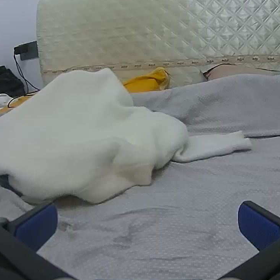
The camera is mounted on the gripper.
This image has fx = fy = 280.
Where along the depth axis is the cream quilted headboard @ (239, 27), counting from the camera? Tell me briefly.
91.1 cm or so.
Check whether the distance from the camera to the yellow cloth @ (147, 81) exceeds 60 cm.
Yes
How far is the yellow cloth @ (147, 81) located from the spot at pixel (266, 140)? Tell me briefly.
Just about 54.4 cm.
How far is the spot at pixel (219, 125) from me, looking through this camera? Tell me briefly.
Somewhere near 69.1 cm.
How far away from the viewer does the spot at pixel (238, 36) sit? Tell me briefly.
Maybe 92.2 cm.
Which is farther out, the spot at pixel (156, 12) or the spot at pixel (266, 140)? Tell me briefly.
The spot at pixel (156, 12) is further.
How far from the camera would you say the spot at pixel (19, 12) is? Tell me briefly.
Approximately 133.6 cm.
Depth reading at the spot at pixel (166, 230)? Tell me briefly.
Somewhere near 35.3 cm.
